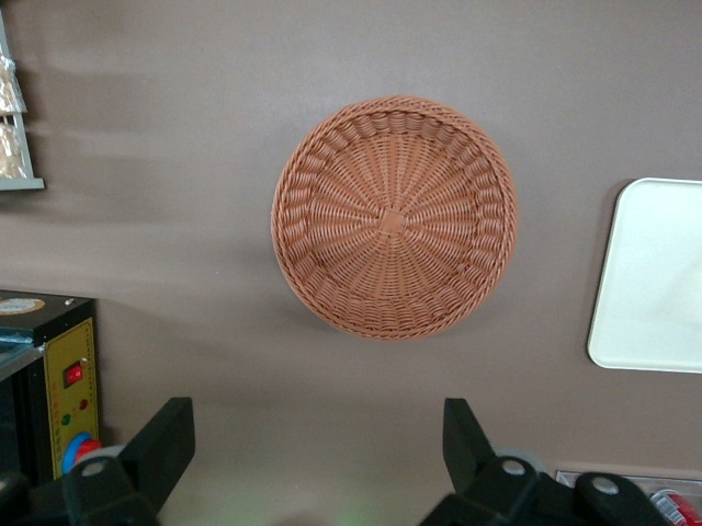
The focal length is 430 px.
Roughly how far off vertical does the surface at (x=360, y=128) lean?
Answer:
34°.
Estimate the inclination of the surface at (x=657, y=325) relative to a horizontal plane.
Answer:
0°.
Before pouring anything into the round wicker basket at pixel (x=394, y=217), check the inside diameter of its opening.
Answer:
0.27 m.
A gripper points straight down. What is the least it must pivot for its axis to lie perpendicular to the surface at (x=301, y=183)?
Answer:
59°.
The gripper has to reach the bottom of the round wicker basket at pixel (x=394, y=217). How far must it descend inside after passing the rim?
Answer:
0.06 m.
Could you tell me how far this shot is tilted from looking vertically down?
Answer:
12°.
